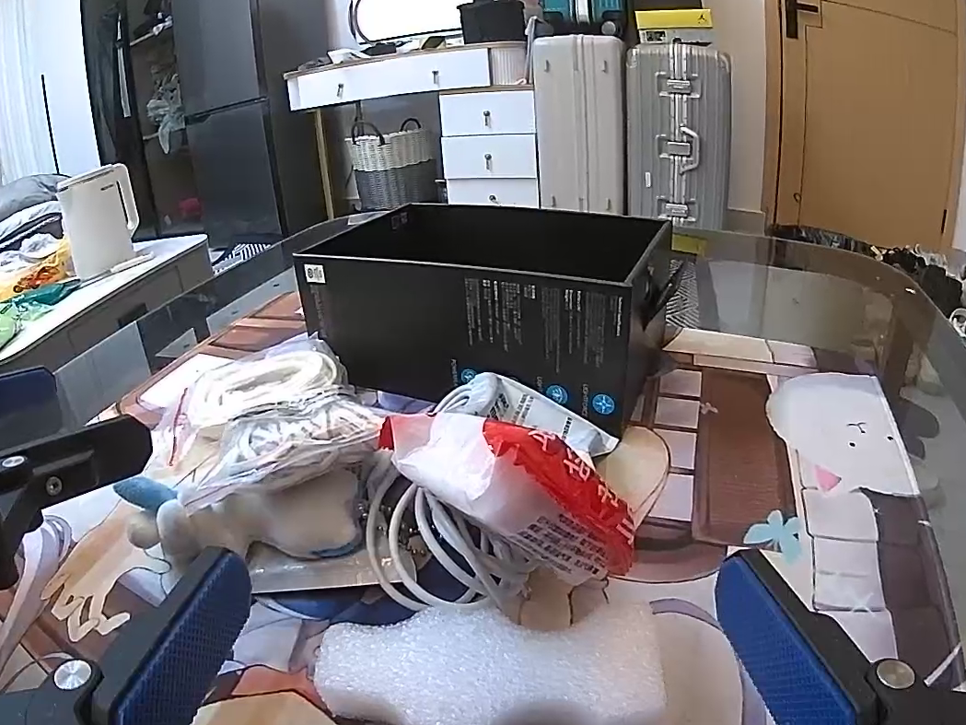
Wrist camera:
Assuming the kettle and the red-and-white packet at (520, 482) were identical in real size, which would cover fewer pixels, the red-and-white packet at (520, 482) or the kettle?
Answer:
the kettle
If this scene were split into depth-ordered layers for compositing, would the layer for the white foam block at (459, 681) sit above the layer for the kettle?
Answer:
yes
A tray lid slides in from the camera's right side. Which is hidden first: the red-and-white packet at (520, 482) or the kettle?
Answer:
the red-and-white packet
Suppose the frame were flipped horizontally; would the white foam block at (459, 681) then be leftward of the kettle?
Answer:
yes
If your eyes travel down the frame, which of the kettle or the red-and-white packet at (520, 482) is the final one they meet?
Answer:
the red-and-white packet
